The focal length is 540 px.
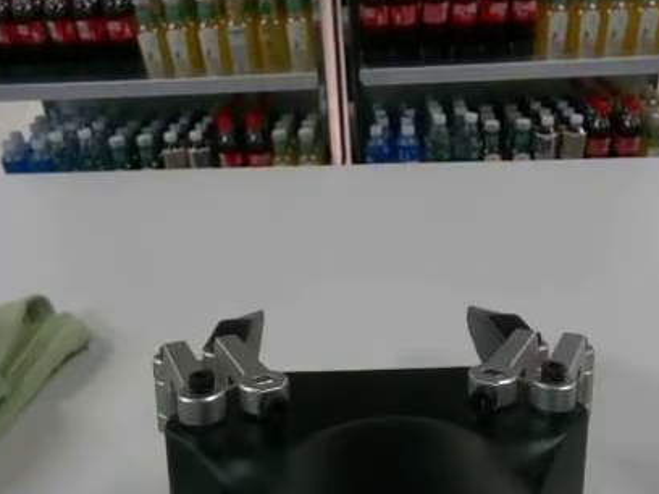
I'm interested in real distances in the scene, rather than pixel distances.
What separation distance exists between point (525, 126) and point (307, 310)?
1.16m

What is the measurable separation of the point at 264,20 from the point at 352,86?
10.99 inches

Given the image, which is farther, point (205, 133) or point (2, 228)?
point (205, 133)

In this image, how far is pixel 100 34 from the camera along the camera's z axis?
4.451 ft

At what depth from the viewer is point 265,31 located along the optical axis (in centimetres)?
133.0

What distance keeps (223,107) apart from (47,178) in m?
1.04

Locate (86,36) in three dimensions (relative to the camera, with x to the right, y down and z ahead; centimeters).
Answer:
(-59.1, -51.5, 135.8)

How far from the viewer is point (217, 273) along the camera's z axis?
0.41m

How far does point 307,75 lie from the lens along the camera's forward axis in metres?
1.33

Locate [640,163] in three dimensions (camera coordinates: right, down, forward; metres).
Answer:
(0.320, -0.086, 0.522)

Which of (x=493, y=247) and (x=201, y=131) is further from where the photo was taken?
(x=201, y=131)

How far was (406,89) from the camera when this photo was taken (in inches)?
60.94

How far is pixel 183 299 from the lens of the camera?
1.276 feet

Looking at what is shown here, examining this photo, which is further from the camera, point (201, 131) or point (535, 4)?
point (201, 131)

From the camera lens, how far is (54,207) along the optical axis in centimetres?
53.9

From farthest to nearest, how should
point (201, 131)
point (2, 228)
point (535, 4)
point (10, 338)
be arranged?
point (201, 131) > point (535, 4) > point (2, 228) > point (10, 338)

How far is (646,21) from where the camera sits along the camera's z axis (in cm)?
120.6

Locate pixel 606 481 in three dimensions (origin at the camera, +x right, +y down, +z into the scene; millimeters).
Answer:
(128, 108, 235)

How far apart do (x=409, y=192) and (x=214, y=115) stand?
122.6cm

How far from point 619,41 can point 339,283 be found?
1.22 meters

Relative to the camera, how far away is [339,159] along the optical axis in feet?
4.40

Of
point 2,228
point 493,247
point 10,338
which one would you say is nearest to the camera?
point 10,338

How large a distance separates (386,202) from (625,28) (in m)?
1.10
